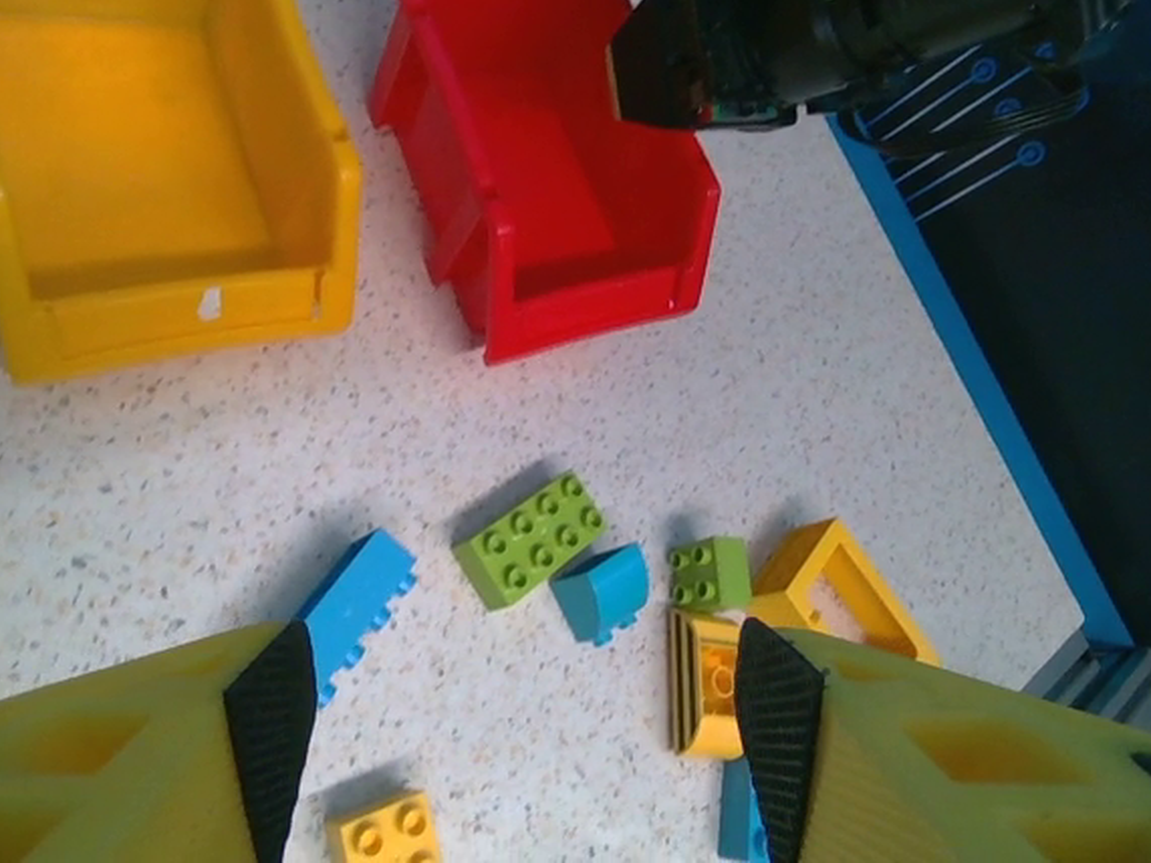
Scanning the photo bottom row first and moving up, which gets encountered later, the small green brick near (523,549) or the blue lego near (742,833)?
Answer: the small green brick
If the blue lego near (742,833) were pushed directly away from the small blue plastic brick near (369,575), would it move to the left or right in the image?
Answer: right
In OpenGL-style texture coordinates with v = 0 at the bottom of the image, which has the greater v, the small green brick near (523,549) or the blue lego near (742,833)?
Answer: the small green brick
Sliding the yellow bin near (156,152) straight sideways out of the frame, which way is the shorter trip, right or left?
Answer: left
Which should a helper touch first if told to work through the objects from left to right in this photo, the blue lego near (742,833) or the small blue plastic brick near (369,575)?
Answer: the small blue plastic brick
